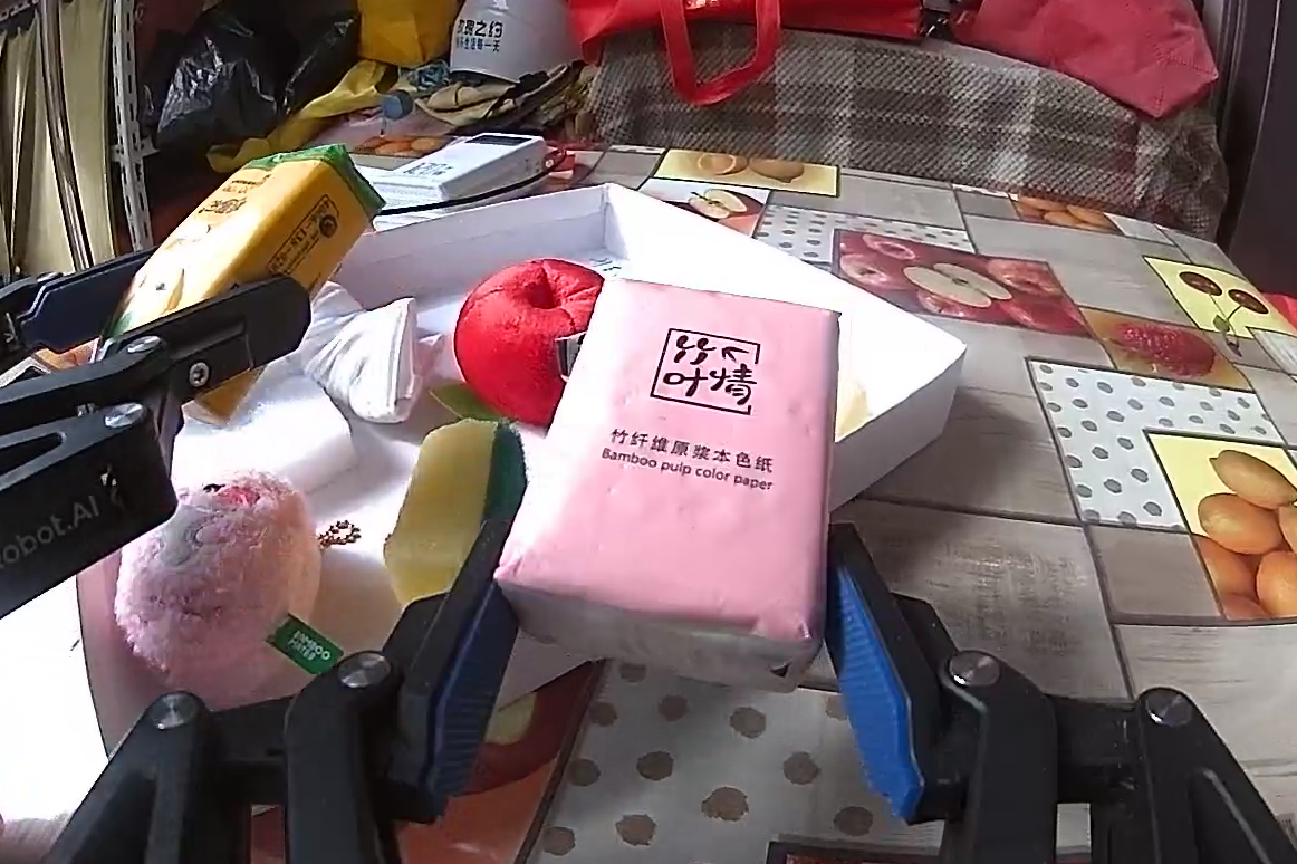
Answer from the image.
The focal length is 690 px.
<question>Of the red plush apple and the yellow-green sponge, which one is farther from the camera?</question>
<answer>the red plush apple</answer>
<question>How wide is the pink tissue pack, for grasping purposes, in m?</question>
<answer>0.050 meters</answer>
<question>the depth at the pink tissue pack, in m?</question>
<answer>0.110 meters</answer>
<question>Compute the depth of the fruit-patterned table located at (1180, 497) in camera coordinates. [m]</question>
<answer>0.234 meters</answer>
